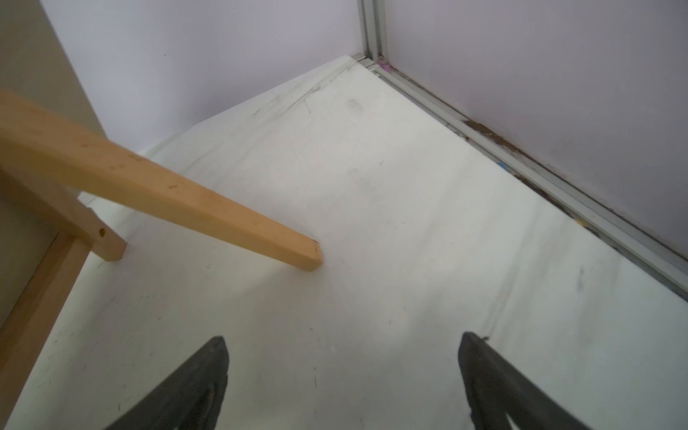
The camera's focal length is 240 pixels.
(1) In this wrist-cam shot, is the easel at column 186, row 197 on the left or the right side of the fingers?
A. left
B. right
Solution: A
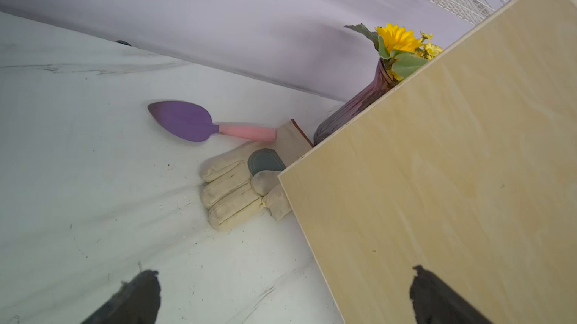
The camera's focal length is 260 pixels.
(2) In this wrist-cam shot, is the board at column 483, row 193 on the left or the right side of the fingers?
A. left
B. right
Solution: B
